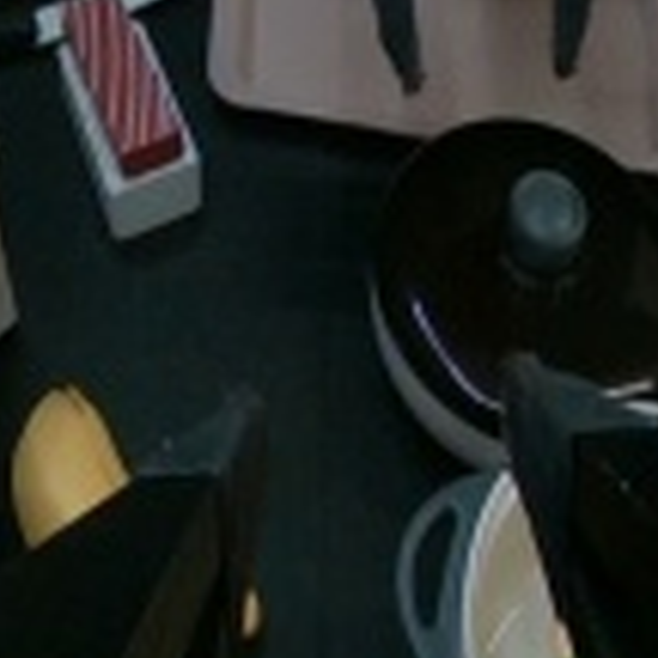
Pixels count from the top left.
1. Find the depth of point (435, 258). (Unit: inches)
12.7 inches
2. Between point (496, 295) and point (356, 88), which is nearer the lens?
point (496, 295)
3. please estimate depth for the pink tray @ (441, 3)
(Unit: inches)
17.3 inches
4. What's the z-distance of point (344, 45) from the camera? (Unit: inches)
16.6 inches
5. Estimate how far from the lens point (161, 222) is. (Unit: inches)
14.5 inches
